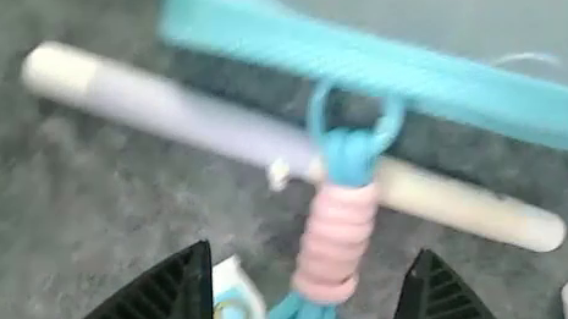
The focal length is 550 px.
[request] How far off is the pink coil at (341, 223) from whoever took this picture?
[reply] 12.9 cm
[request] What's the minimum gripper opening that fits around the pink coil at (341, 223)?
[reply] 1.5 cm
